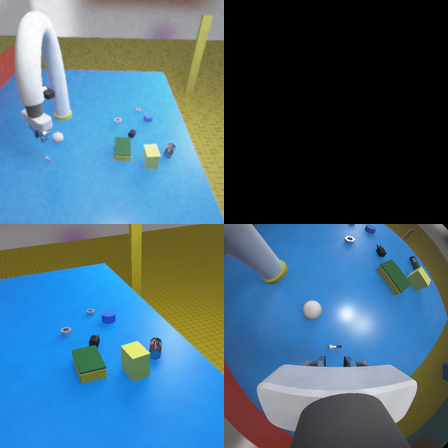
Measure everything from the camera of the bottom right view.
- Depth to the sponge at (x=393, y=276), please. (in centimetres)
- Maybe 23 centimetres.
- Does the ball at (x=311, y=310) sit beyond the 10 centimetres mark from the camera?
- Yes
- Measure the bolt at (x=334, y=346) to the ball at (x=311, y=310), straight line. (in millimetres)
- About 111 millimetres, straight-line.
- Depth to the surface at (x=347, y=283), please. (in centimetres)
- That's 26 centimetres.
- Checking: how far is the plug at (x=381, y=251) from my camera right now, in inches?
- It's 9 inches away.
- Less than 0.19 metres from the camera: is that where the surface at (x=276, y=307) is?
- No
